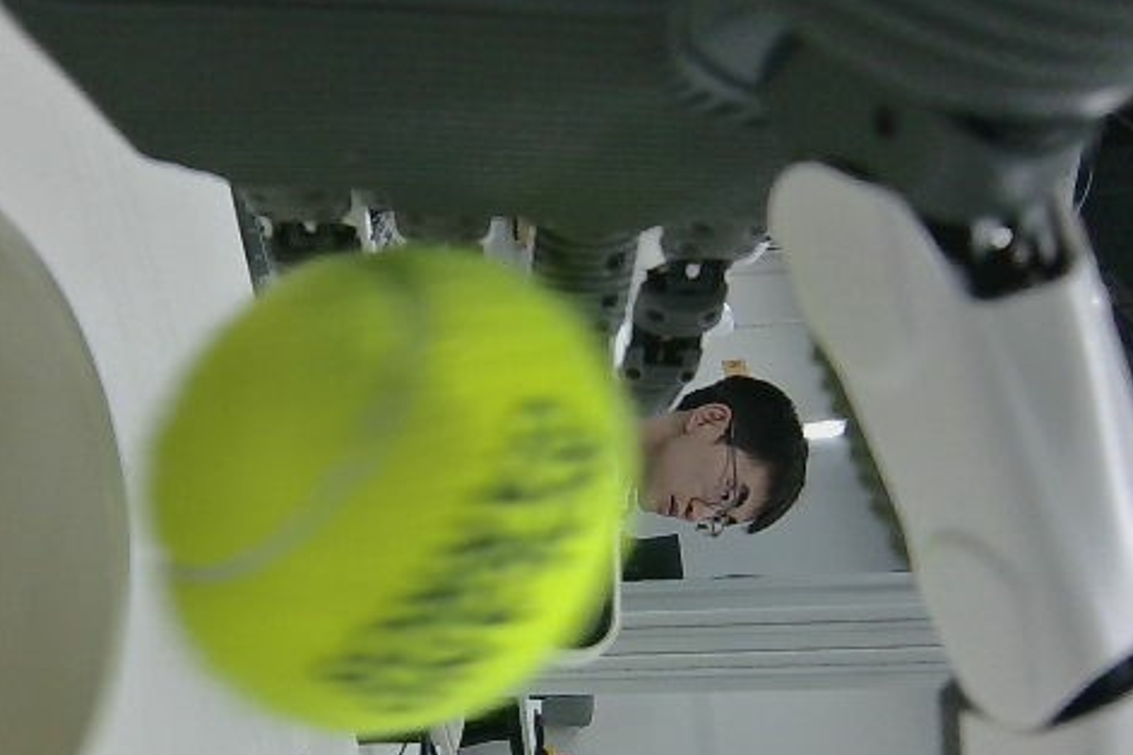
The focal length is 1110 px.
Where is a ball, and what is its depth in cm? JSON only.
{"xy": [400, 446], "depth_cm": 11.0}
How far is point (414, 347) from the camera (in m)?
0.112
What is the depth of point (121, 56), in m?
0.086
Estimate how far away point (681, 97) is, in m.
0.085
